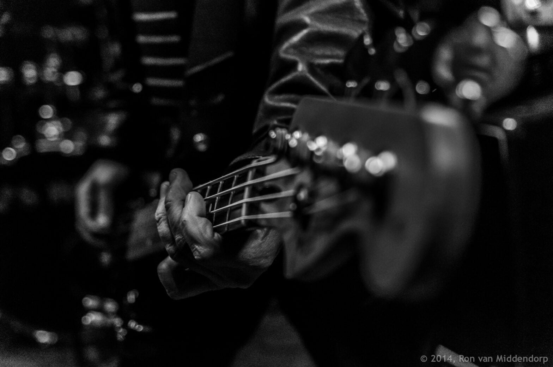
**Question:** What is the depth value of the guitar? No need to be exact.
**Answer:** The guitar lies at roughly 60 centimeters from the camera.

